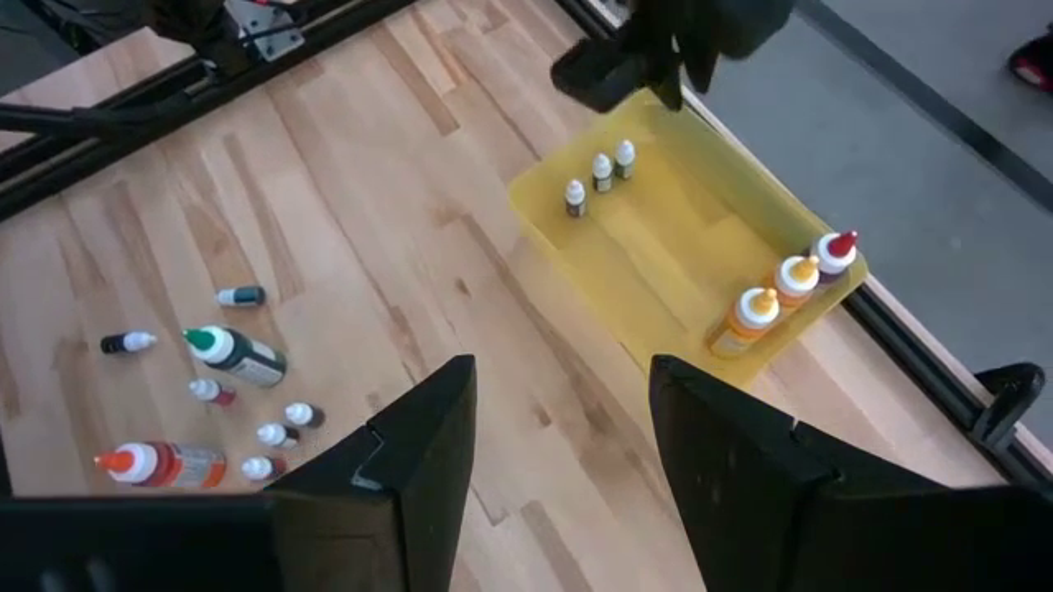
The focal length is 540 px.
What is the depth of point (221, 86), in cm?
62.3
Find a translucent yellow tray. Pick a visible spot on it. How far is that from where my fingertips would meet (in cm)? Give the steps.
Where the fingertips would meet: pixel (575, 383), depth ≈ 10.9 cm
Translucent yellow tray: pixel (681, 237), depth ≈ 51.4 cm
Ahead = object depth − fingertip depth = 51.4 − 10.9 = 40.5 cm
Right of the fingertips ≈ 14.1 cm
Down from the fingertips ≈ -7.0 cm
Straight-line distance = √(ahead² + right² + down²) = √(40.5² + 14.1² + (-7.0)²) = 43.5 cm
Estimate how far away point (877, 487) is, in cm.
6.0
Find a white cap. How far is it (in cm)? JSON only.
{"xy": [576, 189], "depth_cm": 49.7}
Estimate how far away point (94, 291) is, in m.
0.556
